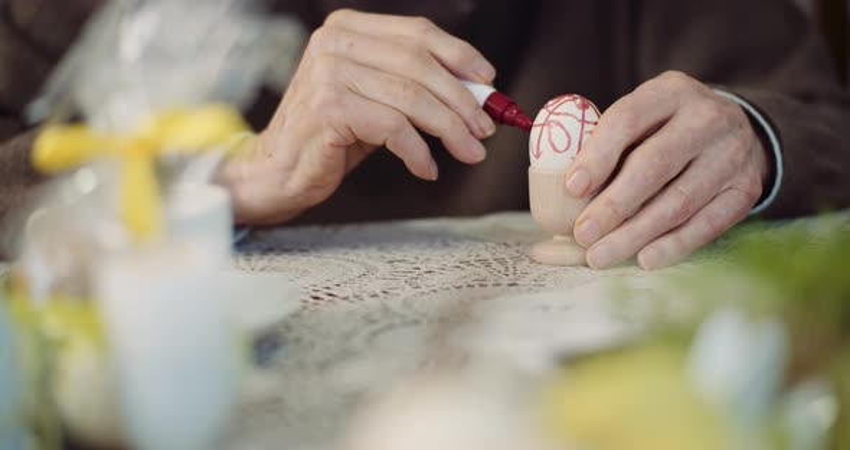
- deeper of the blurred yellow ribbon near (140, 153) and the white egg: white egg
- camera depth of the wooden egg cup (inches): 31.3
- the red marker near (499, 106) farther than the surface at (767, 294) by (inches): 10.8
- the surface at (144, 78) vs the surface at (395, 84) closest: surface at (144, 78)
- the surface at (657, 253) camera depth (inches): 31.1
